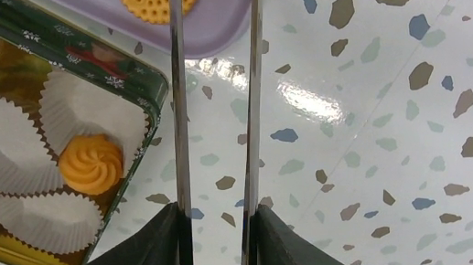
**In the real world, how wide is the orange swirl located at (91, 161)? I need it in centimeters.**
Around 4.0 cm, I'd say.

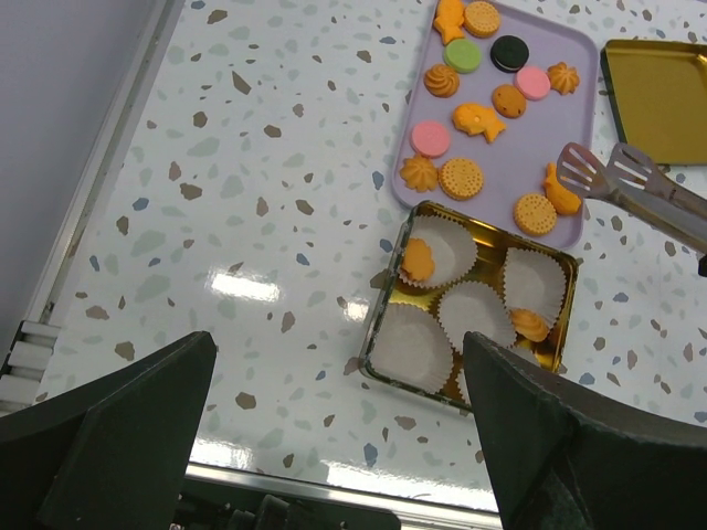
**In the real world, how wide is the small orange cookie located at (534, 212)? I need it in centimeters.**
Around 4.6 cm, I'd say.

